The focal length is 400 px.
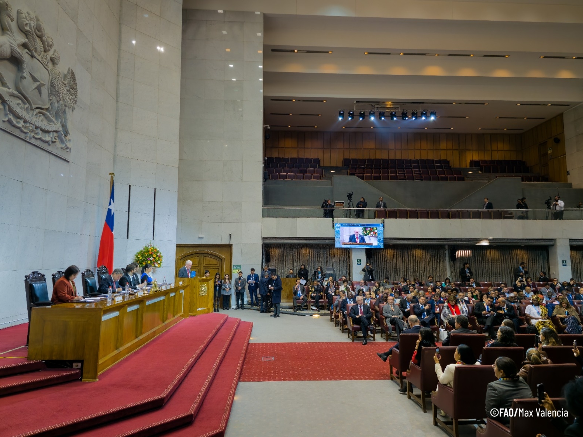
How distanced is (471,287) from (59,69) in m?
12.7

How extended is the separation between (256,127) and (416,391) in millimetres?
12871

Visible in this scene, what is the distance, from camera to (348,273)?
17.8 meters

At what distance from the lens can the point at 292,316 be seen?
12.9 m

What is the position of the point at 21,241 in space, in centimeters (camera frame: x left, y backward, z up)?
(496, -730, -42)

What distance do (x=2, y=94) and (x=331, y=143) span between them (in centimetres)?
2157

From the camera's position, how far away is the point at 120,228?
473 inches

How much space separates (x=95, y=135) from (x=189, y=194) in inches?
222

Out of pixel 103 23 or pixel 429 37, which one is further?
pixel 429 37

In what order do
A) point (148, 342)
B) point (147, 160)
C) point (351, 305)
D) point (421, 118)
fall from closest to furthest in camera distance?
point (148, 342) → point (351, 305) → point (147, 160) → point (421, 118)

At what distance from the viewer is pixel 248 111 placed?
16476 millimetres

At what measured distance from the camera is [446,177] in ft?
74.1

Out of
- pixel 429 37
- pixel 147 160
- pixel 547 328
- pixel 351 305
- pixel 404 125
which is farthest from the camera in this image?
pixel 404 125

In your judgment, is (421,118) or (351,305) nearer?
(351,305)

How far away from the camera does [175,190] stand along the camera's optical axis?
44.0ft

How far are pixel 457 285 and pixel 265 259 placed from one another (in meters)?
7.96

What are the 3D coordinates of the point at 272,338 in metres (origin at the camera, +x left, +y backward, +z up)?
(0.43, -9.20, -2.79)

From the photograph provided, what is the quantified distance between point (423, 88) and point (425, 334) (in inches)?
703

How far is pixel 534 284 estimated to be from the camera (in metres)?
14.8

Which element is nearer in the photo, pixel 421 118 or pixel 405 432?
pixel 405 432

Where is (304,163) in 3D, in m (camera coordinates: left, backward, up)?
(-0.76, -23.54, 3.27)

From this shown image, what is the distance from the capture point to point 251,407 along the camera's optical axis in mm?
4955

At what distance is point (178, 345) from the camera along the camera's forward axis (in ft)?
21.3
